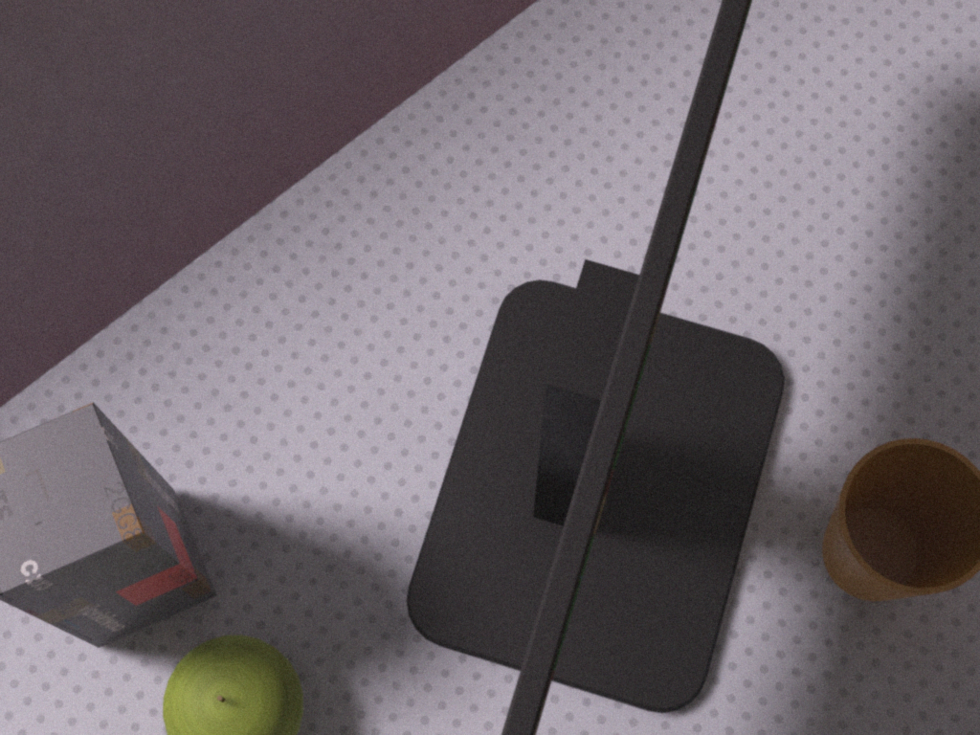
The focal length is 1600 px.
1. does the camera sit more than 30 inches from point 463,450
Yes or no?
Yes.
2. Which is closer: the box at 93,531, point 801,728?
The box at 93,531.
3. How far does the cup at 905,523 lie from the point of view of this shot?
35.2 inches.
